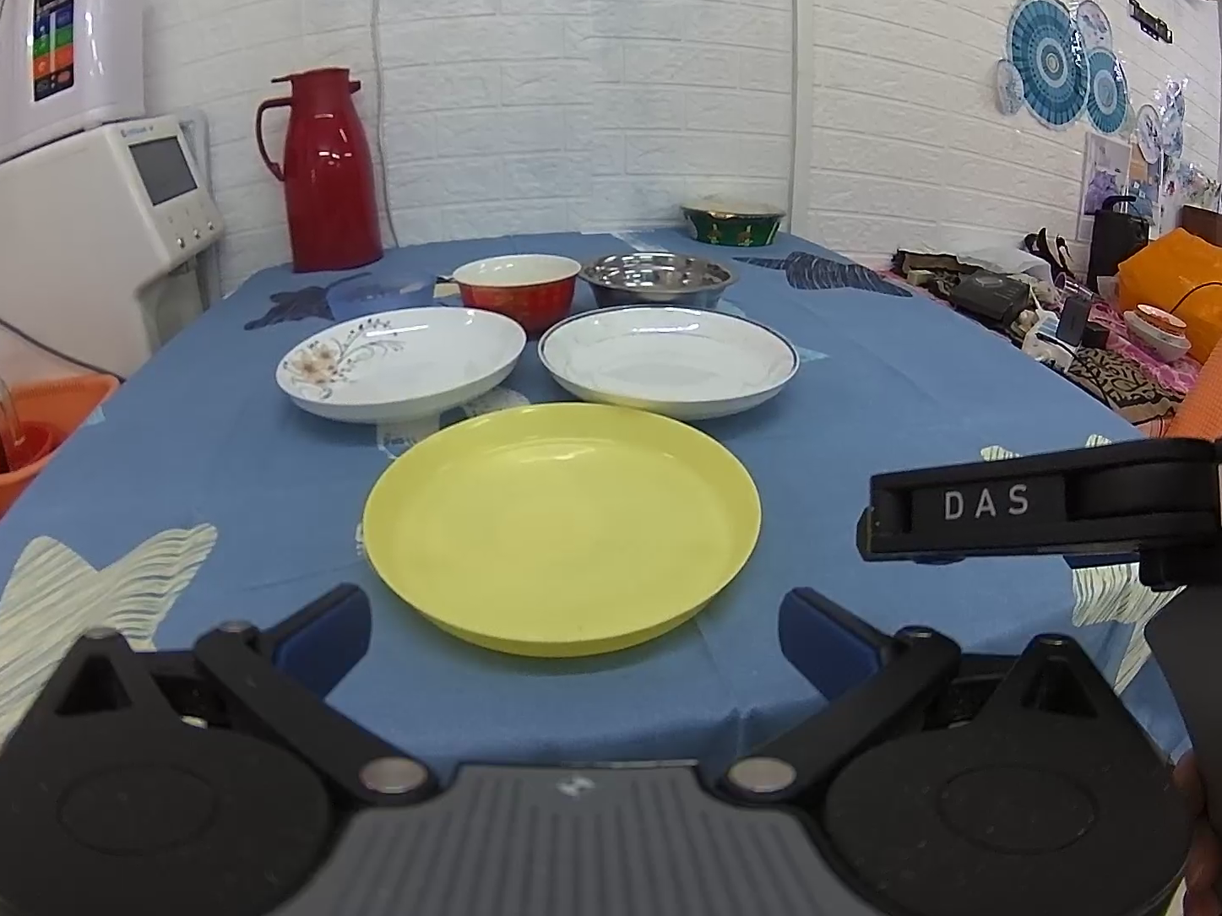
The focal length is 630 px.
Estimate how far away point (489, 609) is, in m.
0.248
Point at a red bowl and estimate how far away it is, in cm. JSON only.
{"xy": [516, 289], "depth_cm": 47.9}
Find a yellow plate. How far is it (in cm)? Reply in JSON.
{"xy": [562, 524], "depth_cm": 29.7}
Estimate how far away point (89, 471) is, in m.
0.343
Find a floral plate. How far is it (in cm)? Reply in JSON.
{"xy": [402, 361], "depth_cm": 47.1}
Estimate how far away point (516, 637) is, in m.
0.216
